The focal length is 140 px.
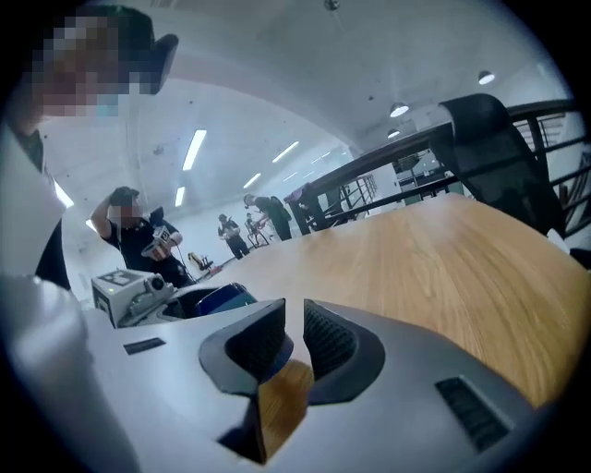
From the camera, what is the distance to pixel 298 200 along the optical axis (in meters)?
0.836

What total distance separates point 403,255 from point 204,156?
477.7cm

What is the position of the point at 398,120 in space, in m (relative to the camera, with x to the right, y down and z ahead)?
(3.789, -4.158, 3.560)

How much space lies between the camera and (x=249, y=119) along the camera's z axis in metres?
2.935

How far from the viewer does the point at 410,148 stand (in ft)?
1.484

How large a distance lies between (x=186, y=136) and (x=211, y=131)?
2.105ft

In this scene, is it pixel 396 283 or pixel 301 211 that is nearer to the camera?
pixel 396 283

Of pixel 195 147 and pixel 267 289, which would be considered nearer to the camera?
pixel 267 289

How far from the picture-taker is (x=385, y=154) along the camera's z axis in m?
0.523

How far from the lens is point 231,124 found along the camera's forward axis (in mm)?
2789

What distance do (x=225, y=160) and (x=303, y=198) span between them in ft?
14.819

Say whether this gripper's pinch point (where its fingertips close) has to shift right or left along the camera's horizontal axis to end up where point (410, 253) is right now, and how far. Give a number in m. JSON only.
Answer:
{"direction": "right", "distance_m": 0.229}

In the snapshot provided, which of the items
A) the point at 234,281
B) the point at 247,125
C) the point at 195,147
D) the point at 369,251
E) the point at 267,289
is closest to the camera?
the point at 369,251

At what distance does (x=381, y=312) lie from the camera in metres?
0.149

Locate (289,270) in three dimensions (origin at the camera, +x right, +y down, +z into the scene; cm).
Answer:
(-1.8, 11.3, 42.1)

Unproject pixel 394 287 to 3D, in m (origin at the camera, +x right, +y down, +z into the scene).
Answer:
(0.148, 0.081, 0.174)

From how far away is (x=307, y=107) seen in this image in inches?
62.50

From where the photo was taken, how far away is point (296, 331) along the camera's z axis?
185mm

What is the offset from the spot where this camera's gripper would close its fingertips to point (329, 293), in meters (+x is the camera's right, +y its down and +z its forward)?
(0.069, 0.057, 0.133)

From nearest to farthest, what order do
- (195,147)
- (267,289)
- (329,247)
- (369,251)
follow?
(369,251) < (267,289) < (329,247) < (195,147)

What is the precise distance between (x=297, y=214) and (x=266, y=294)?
682mm

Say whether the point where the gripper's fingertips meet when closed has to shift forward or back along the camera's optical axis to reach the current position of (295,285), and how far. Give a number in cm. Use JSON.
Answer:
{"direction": "forward", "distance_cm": 21.5}

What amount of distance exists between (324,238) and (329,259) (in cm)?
19.9

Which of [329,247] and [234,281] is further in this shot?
[234,281]

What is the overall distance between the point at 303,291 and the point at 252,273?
0.321 meters

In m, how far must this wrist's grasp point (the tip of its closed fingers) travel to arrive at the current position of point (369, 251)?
0.272

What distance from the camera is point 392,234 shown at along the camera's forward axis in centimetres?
32.6
